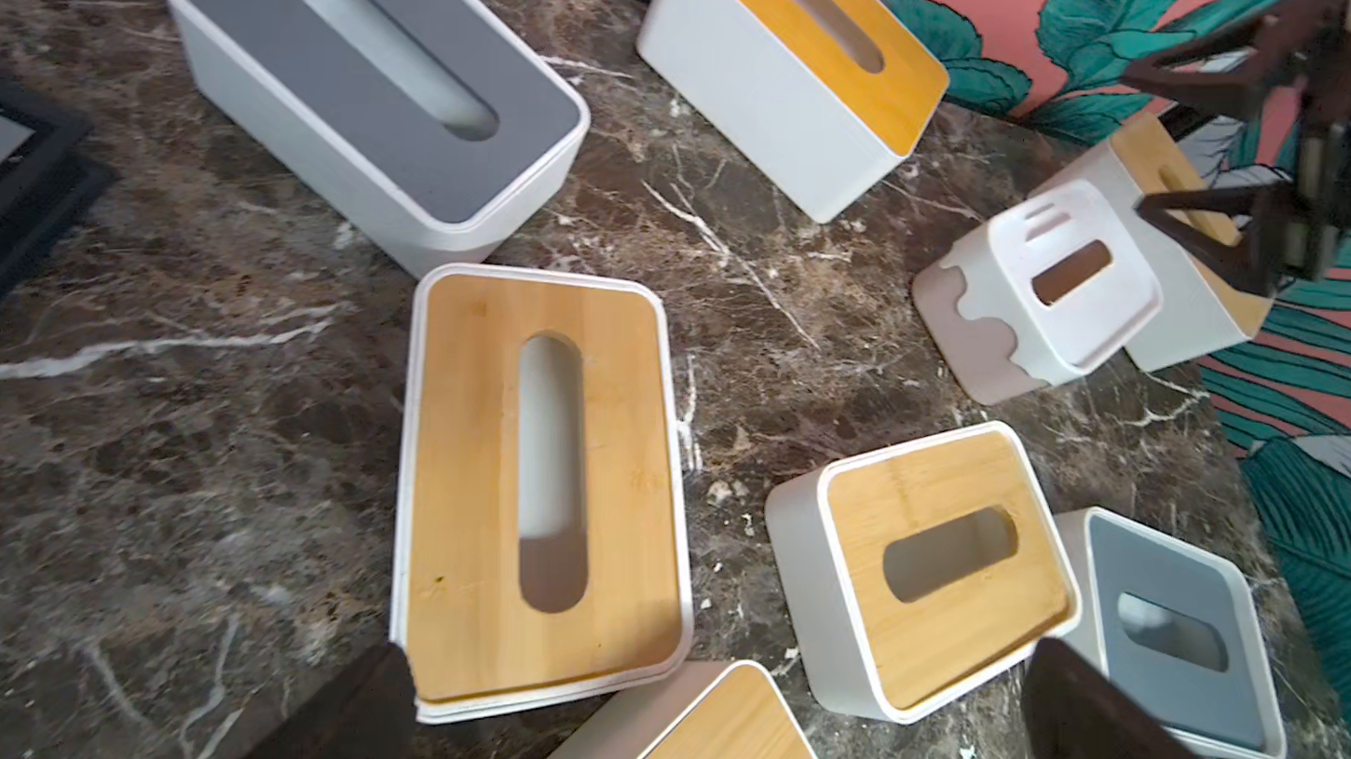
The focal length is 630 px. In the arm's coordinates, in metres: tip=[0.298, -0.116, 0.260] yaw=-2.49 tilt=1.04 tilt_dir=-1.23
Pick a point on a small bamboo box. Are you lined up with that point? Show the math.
Small bamboo box: at (922, 561)
Spot straight below the gripper: (490, 677)
Gap right in the picture ≈ 0.229 m
Gap up in the picture ≈ 0.053 m
Picture right, in the arm's axes = (cos(yaw), sin(yaw)) = (cos(-2.49), sin(-2.49)) = (-0.795, -0.606)
Picture up, in the arm's axes = (-sin(yaw), cos(yaw)) = (0.606, -0.795)
Move = gap right × picture right + gap up × picture up = 0.229 × (-0.795, -0.606) + 0.053 × (0.606, -0.795) = (-0.150, -0.181) m
Target = tip + move = (0.298, -0.116) + (-0.150, -0.181) = (0.148, -0.297) m
Length of the move = √((-0.150)² + (-0.181)²) = 0.235 m
Lined up (within 0.02 m)? 0.235 ≥ 0.02, so no
